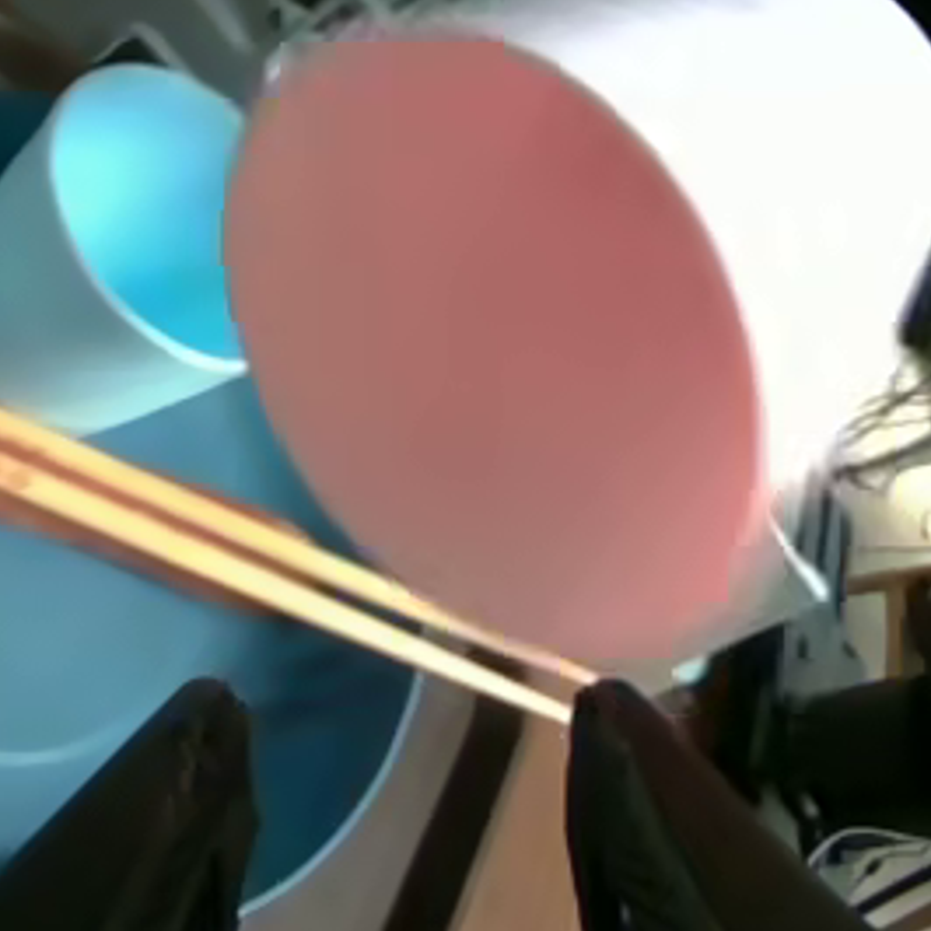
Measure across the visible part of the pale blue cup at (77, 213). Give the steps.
Real size ~ 8.3 cm
Endpoints: (76, 86), (81, 433)
Size in the image = sqrt((81 - 76)**2 + (433 - 86)**2) = 347 px
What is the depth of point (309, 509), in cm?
34.1
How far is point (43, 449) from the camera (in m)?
0.270
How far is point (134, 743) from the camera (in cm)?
8.2
